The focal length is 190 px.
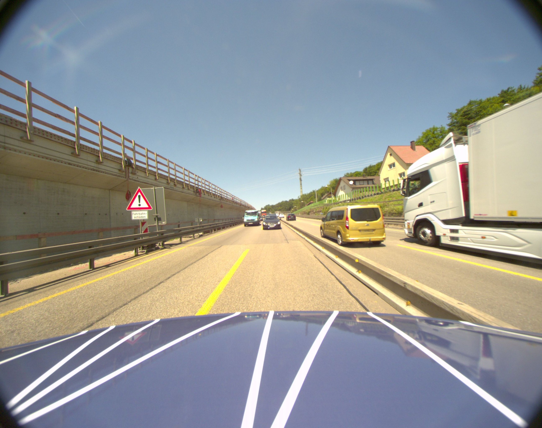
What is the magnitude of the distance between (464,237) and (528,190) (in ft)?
6.59

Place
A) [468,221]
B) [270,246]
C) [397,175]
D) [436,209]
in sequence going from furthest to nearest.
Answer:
[397,175], [270,246], [436,209], [468,221]

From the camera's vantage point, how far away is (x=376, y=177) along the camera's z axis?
6076 cm

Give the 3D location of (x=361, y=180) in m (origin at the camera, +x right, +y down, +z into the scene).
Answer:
(26.20, -10.37, 55.76)

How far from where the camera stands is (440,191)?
701 cm

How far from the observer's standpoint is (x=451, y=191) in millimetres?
6367

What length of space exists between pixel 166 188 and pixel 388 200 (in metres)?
24.2

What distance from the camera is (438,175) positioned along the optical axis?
24.3ft

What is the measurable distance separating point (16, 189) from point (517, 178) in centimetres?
1601

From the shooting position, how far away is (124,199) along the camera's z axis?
1215 cm

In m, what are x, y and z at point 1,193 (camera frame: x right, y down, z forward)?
(-9.46, -0.80, 6.66)

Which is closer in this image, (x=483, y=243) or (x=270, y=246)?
(x=483, y=243)

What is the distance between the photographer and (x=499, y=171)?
5005 millimetres

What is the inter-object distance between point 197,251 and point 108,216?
6.32 meters

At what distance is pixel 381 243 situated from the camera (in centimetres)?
620

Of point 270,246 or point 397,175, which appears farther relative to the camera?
point 397,175

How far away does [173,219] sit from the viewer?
1788 centimetres

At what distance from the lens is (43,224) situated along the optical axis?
7.82 metres

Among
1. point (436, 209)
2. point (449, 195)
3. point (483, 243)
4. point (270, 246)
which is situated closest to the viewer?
point (483, 243)

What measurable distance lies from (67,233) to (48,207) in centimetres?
133

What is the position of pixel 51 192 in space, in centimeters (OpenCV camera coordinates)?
(-945, -101, 814)

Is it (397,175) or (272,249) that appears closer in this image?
(272,249)

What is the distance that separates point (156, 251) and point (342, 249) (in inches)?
354
